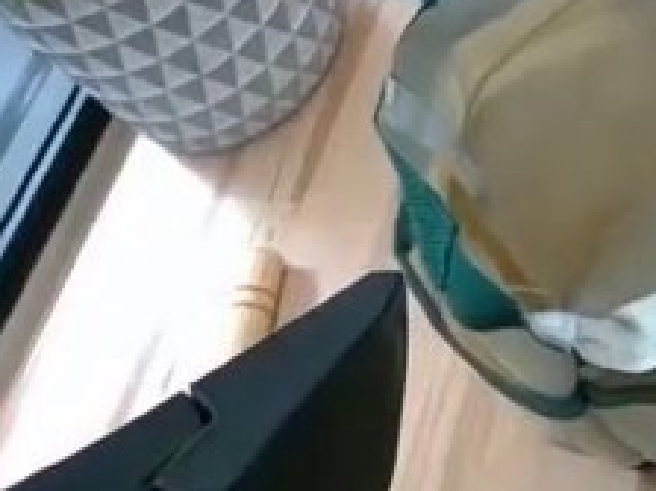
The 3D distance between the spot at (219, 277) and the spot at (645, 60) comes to 23 centimeters.
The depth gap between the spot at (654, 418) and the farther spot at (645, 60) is 7 centimeters.
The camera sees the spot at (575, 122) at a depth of 30 centimeters.
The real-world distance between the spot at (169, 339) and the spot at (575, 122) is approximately 22 centimeters.
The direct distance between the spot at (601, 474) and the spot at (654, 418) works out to 11 centimeters.
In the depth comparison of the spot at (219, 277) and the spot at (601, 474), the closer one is the spot at (601, 474).
